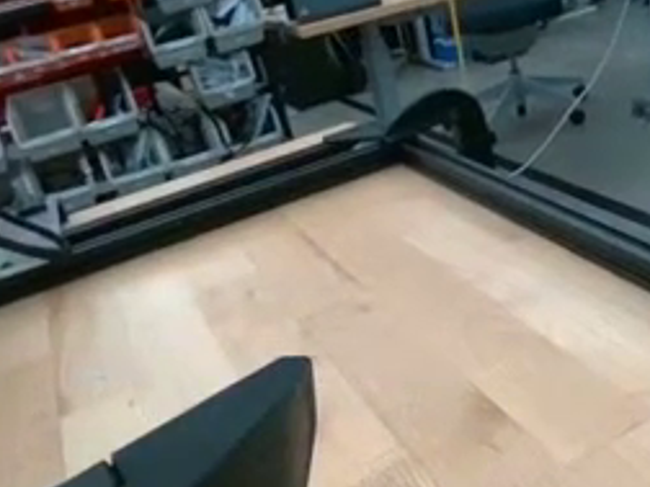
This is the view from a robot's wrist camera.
For this image, determine the depth of the surface at (424,217). 611 millimetres from the camera.
For this image, determine the depth of the surface at (60,349). 574 millimetres from the camera.
For this image, determine the depth of the surface at (591,68). 4047 millimetres from the camera.
